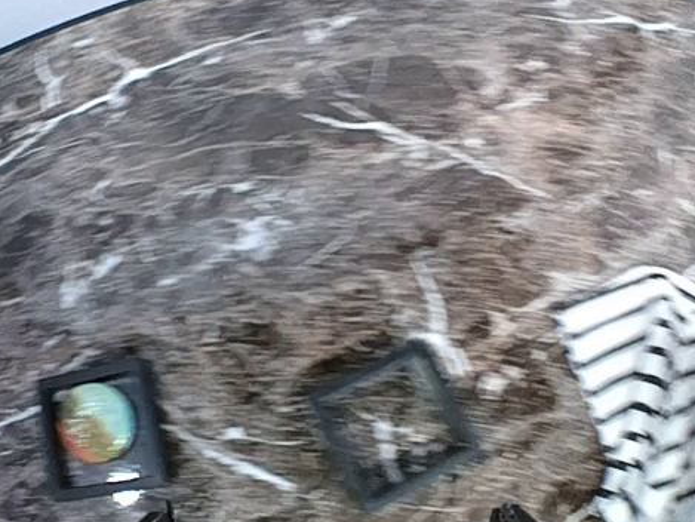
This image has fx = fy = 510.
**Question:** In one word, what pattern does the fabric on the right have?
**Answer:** Striped

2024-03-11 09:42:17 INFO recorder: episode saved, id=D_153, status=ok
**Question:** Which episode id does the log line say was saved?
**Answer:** D_153

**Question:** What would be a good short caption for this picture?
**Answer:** Two dark frames on a countertop

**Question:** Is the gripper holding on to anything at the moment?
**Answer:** No, it doesn't appear to be holding anything.

**Question:** depth from camera for the spot at (231, 104)
**Answer:** Approximately 32.7 centimeters

**Question:** which one is more distant the spot at (274, 154) or the spot at (403, 33)
**Answer:** The spot at (403, 33)

**Question:** Tell me: the spot at (571, 67) or the marble table @ (289, 143), which is nearer the camera?
**Answer:** The marble table @ (289, 143)

